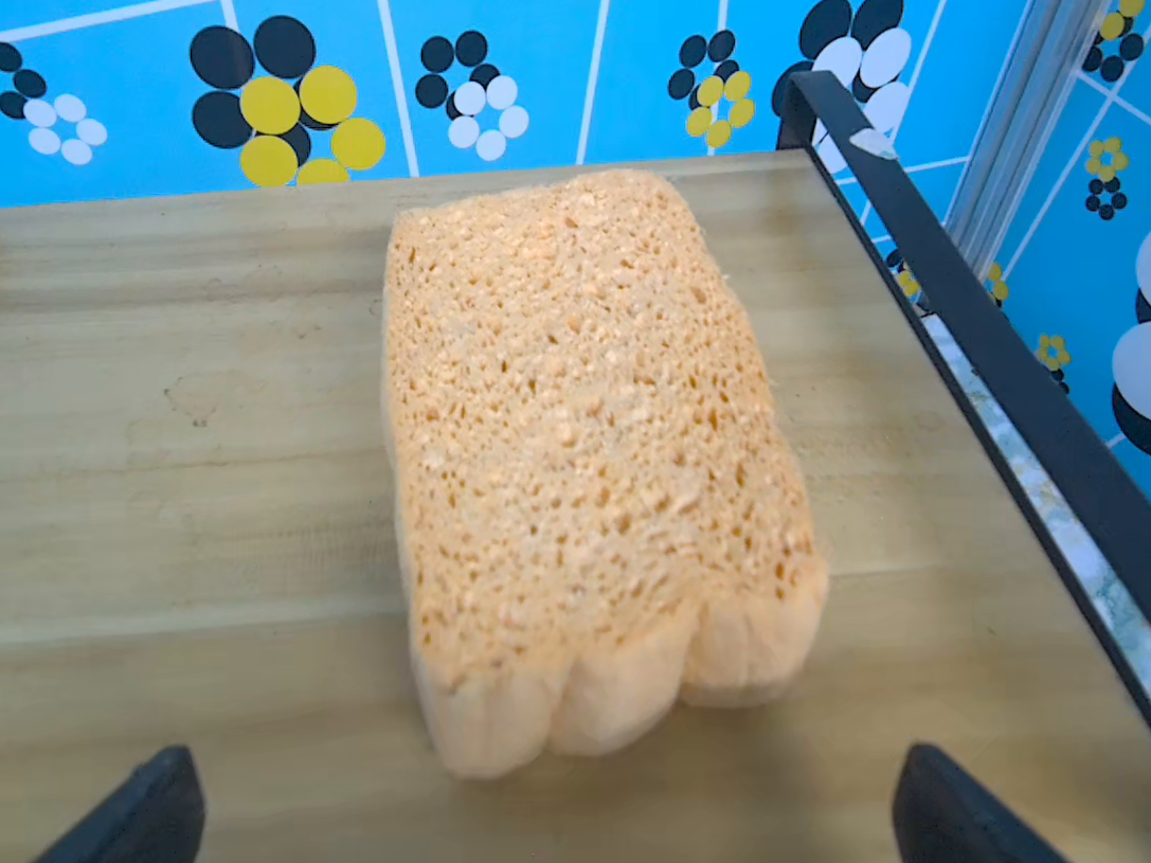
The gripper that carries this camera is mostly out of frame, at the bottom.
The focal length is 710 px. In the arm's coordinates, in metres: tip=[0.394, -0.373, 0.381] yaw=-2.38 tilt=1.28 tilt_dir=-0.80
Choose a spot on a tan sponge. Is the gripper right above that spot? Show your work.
Tan sponge: pixel (614, 571)
Going straight down, the gripper lands at: (541, 842)
Gap right in the picture ≈ 0.011 m
Gap up in the picture ≈ 0.024 m
Picture right, in the arm's axes = (cos(yaw), sin(yaw)) = (cos(-2.38), sin(-2.38)) = (-0.724, -0.690)
Picture up, in the arm's axes = (-sin(yaw), cos(yaw)) = (0.690, -0.724)
Move = gap right × picture right + gap up × picture up = 0.011 × (-0.724, -0.690) + 0.024 × (0.690, -0.724) = (0.009, -0.025) m
New position = tip + move = (0.394, -0.373) + (0.009, -0.025) = (0.403, -0.398) m
Distance to move = √(0.009² + (-0.025)²) = 0.027 m
Lined up (within 0.02 m)? 0.027 ≥ 0.02, so no
